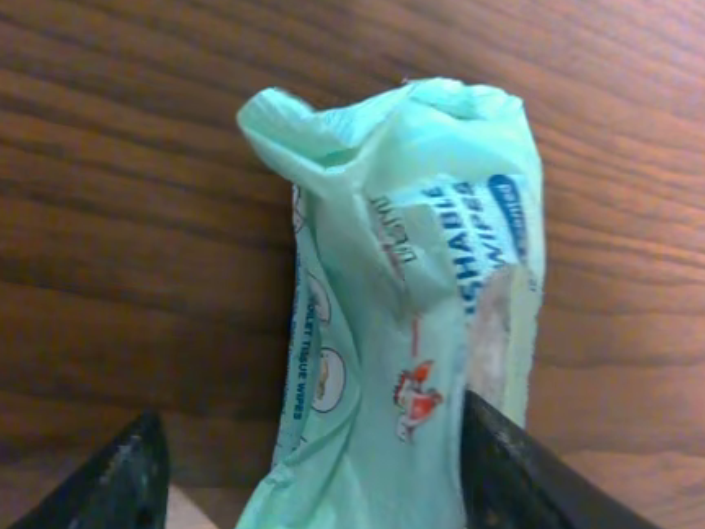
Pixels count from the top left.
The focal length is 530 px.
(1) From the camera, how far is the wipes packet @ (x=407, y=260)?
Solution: 9 centimeters.
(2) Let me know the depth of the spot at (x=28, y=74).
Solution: 8 centimeters.
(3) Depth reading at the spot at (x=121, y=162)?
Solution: 9 centimeters.
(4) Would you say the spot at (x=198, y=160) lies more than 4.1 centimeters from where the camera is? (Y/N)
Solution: Y.
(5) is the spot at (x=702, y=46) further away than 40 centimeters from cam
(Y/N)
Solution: N.
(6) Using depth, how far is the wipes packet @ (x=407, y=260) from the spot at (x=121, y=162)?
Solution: 5 centimeters.
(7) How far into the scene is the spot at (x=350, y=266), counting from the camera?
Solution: 9 centimeters.
